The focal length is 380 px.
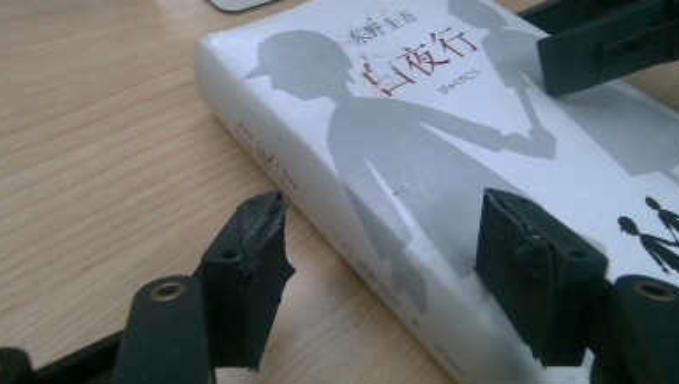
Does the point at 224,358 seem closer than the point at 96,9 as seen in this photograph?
Yes

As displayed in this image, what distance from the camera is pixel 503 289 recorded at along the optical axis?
0.270 feet

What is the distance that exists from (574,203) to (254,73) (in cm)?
11.1

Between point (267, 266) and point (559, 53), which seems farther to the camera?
point (559, 53)

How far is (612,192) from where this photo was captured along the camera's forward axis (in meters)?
0.121

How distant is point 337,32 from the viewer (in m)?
0.164

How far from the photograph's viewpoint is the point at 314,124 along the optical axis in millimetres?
120

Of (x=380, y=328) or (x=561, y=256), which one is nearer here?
(x=561, y=256)

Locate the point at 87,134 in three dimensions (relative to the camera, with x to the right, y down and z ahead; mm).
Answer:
(-108, -25, 164)

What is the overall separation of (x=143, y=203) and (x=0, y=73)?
0.337 ft

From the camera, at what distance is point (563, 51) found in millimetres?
149

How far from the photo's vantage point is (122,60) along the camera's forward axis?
194 millimetres

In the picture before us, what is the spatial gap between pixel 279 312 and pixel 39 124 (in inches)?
5.21

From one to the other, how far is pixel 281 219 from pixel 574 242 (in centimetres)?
6.0

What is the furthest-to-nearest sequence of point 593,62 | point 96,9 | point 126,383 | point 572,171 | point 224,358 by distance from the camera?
point 96,9 → point 593,62 → point 572,171 → point 224,358 → point 126,383

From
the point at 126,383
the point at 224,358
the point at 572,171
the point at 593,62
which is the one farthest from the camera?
the point at 593,62

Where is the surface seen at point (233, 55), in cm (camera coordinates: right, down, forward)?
(-3.9, -5.1, 14.3)

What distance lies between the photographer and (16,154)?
15.3 centimetres

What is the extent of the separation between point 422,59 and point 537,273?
116mm

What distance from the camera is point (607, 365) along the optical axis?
0.060 m

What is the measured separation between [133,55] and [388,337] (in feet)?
0.606

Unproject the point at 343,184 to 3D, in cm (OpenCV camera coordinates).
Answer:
(0.1, -0.2, 10.4)

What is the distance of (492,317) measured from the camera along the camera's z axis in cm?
8.7
